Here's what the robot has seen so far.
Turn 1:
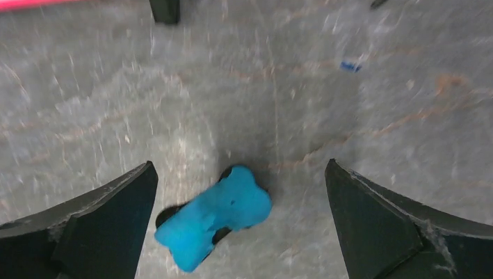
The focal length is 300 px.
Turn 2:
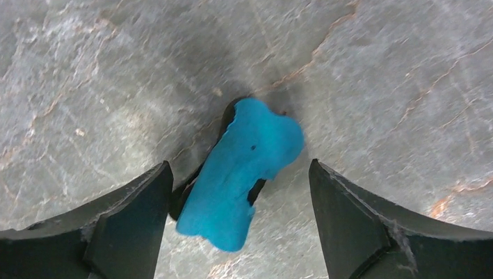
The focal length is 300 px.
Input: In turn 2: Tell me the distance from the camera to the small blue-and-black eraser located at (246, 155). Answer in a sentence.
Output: The small blue-and-black eraser located at (246, 155) has a depth from the camera of 13.4 cm.
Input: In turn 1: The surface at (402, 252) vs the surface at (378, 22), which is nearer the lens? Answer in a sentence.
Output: From the camera's viewpoint, the closer of the surface at (402, 252) and the surface at (378, 22) is the surface at (402, 252).
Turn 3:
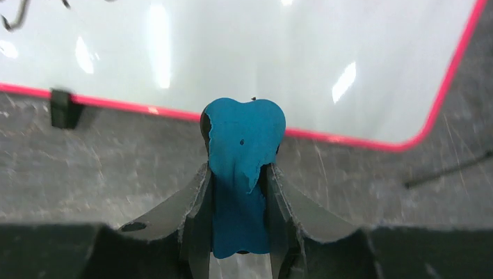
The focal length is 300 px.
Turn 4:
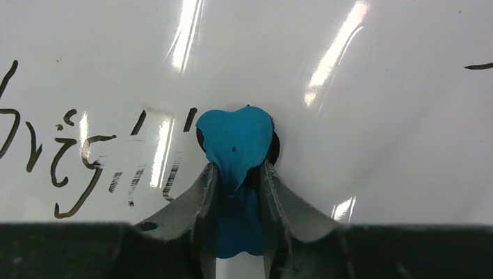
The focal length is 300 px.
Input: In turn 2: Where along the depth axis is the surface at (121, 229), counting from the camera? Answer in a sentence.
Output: The image puts the surface at (121, 229) at a depth of 8.9 cm.
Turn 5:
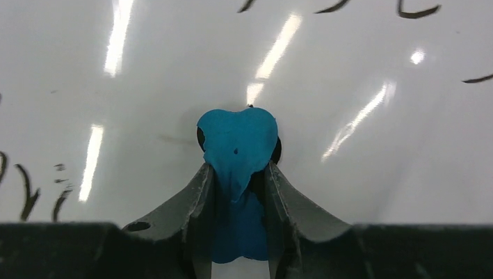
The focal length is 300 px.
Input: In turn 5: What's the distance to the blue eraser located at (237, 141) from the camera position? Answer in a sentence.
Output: Measured from the camera, the blue eraser located at (237, 141) is 13.3 cm away.
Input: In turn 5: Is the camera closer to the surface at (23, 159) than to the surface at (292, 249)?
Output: Nope
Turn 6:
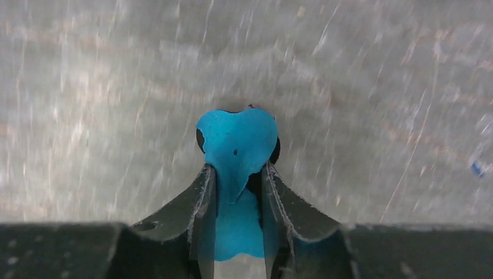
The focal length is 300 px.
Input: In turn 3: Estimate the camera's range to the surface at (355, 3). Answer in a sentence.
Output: The estimated depth of the surface at (355, 3) from the camera is 19.3 cm.
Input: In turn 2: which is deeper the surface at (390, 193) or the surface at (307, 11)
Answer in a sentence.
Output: Between the surface at (390, 193) and the surface at (307, 11), the more distant from the lens is the surface at (390, 193).
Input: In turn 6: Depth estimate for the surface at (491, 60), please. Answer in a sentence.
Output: Judging by eye, the surface at (491, 60) is 18.4 cm from the camera.
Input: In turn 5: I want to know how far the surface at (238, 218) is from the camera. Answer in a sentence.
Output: The surface at (238, 218) lies at roughly 13.0 cm from the camera.
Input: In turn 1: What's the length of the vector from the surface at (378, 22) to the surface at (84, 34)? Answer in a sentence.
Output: The vector from the surface at (378, 22) to the surface at (84, 34) has a length of 20.0 cm.
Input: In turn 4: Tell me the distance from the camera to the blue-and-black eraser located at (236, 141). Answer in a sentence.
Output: Seen from the camera, the blue-and-black eraser located at (236, 141) lies at a depth of 13.8 cm.
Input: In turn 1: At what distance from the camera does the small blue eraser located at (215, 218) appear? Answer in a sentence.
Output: The depth of the small blue eraser located at (215, 218) is 17.6 cm.
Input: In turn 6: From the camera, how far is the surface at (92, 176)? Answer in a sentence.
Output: The distance from the camera to the surface at (92, 176) comes out to 15.5 cm.
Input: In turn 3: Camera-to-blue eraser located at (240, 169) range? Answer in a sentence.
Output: The scene depth at the blue eraser located at (240, 169) is 12.9 cm.
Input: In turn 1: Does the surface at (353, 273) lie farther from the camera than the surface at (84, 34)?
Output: Nope
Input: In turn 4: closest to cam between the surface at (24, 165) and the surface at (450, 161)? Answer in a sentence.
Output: From the camera's viewpoint, the closer of the surface at (24, 165) and the surface at (450, 161) is the surface at (450, 161).
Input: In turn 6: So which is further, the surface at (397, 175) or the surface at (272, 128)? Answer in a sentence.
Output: Of the surface at (397, 175) and the surface at (272, 128), the one farther from the camera is the surface at (397, 175).
